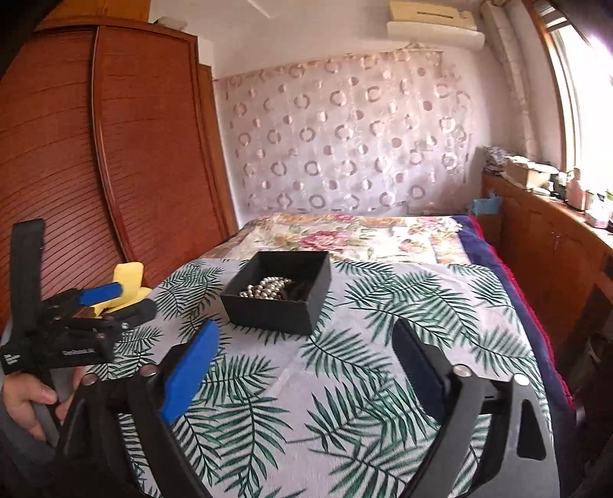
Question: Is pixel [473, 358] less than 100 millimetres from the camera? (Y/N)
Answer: N

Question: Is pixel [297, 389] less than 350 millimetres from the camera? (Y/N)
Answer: Y

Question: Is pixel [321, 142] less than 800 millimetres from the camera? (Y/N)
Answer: N

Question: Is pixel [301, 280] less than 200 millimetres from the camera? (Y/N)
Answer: N

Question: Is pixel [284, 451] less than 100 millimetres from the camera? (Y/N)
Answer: N

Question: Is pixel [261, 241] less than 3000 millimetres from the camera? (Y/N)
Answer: Y

